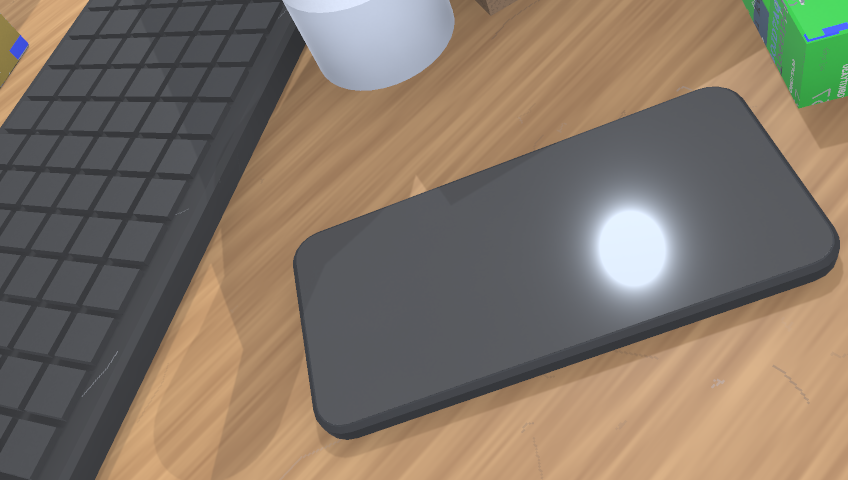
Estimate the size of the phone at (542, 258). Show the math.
True size ~ 15.3 cm
Opposite edges: (303, 340), (794, 172)
Apparent size = sqrt((794 - 303)**2 + (340 - 172)**2) = 519 px
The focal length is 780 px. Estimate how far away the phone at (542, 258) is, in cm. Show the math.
Depth = focal length * true size / apparent size = 780 * 15.3 / 519 = 23.0 cm
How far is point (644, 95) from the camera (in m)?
0.265
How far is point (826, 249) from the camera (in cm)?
20.7
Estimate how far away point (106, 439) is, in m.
0.245
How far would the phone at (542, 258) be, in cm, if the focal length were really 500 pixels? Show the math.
Depth = focal length * true size / apparent size = 500 * 15.3 / 519 = 14.7 cm
